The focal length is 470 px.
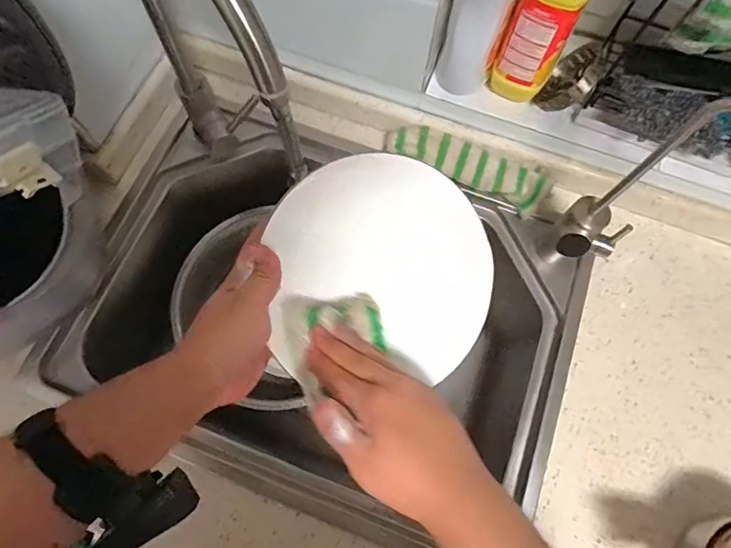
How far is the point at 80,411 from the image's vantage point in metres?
0.305

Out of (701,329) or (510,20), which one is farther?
(701,329)

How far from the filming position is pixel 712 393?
562 mm

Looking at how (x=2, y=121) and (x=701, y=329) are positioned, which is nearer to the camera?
(x=2, y=121)

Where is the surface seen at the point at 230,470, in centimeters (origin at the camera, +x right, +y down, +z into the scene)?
(-14.8, 21.6, 51.4)

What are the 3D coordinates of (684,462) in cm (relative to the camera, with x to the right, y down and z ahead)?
(36.5, 21.6, 53.7)

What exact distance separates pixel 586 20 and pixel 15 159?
25.45 inches

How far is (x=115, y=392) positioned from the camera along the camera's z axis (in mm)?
311

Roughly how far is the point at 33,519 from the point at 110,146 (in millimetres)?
469

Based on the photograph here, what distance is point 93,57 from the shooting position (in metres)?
0.545

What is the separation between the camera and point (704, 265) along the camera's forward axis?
61.6 centimetres

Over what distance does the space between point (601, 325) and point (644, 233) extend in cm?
14.1

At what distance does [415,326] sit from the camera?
1.356 ft

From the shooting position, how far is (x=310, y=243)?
0.371 m

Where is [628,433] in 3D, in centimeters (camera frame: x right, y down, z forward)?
(30.3, 18.4, 54.1)

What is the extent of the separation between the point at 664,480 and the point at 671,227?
31.4 centimetres

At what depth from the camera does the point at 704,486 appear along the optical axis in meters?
0.532

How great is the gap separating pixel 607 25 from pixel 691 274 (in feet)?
1.102

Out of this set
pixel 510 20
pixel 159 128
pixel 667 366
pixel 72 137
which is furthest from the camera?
pixel 159 128

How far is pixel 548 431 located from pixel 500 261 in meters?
0.267

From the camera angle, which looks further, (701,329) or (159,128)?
(159,128)

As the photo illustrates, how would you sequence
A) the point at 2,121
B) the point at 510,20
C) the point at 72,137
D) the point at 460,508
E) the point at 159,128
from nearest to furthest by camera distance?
1. the point at 460,508
2. the point at 2,121
3. the point at 72,137
4. the point at 510,20
5. the point at 159,128

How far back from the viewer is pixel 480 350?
71.6 centimetres
